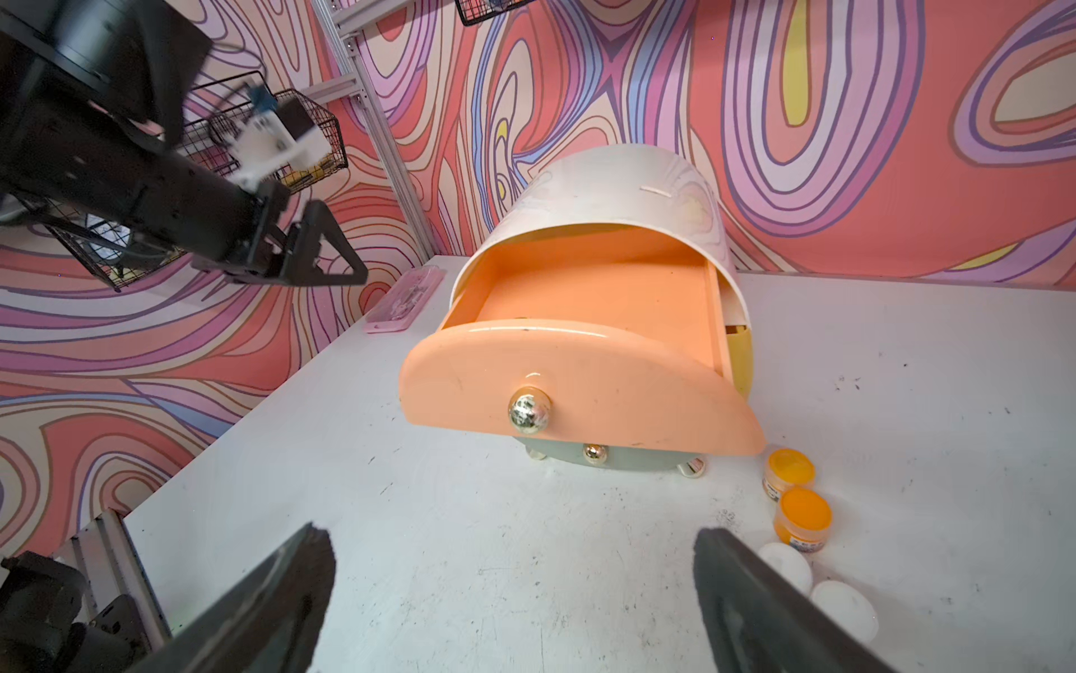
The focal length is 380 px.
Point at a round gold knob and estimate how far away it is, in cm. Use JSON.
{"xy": [528, 408], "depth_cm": 19.4}
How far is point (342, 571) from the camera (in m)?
0.388
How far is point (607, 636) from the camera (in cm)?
28.8
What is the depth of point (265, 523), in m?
0.463
